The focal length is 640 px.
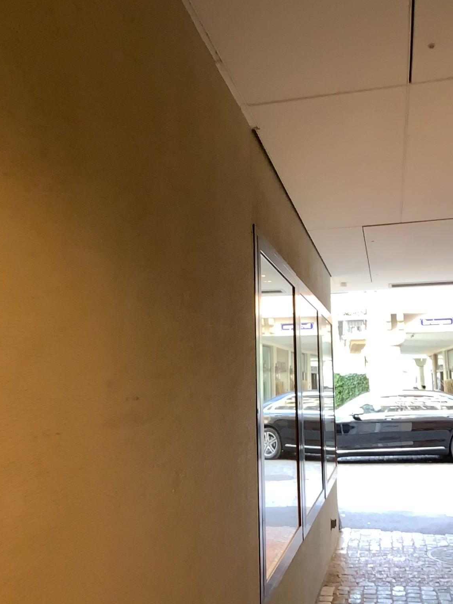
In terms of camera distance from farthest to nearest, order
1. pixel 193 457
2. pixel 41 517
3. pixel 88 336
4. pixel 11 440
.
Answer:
pixel 193 457 → pixel 88 336 → pixel 41 517 → pixel 11 440

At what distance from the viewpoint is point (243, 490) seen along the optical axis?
7.70 feet

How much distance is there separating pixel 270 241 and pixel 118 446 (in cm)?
210

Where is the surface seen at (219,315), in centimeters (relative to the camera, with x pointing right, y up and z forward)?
(-2, -5, 218)

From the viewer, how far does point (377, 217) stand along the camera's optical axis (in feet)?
14.2

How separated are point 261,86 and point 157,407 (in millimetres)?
1384

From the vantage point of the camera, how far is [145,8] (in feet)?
5.30

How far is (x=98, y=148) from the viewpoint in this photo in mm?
1321

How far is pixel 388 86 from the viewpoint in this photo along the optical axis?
2.39 metres

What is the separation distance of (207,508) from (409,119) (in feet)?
5.85

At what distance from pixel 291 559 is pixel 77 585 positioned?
2.55 metres

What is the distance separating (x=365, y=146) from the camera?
297 cm

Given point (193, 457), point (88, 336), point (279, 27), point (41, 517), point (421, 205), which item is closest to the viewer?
point (41, 517)

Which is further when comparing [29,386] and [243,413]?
[243,413]

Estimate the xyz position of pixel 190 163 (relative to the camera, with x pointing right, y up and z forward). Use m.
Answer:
(-0.11, 0.41, 1.92)

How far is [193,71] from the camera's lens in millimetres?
1998

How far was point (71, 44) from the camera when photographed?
1.23m

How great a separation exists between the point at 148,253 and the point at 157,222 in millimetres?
105

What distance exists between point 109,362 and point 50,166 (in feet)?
1.37

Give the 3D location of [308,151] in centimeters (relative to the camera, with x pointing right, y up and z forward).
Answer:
(39, 72, 306)

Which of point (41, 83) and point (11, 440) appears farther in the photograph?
point (41, 83)

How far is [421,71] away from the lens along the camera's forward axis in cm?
228

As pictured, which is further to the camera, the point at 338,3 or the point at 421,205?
the point at 421,205
